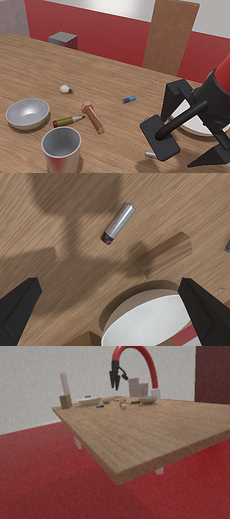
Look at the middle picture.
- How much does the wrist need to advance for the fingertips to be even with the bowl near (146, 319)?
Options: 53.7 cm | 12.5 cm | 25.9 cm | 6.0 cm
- 12.5 cm
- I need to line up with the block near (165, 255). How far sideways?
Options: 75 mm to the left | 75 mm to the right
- 75 mm to the right
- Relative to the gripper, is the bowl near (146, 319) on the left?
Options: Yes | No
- No
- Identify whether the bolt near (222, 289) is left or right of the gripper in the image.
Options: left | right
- right
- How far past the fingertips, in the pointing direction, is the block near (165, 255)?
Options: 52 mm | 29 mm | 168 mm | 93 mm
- 93 mm
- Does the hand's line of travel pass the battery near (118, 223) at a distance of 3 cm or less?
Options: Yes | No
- Yes
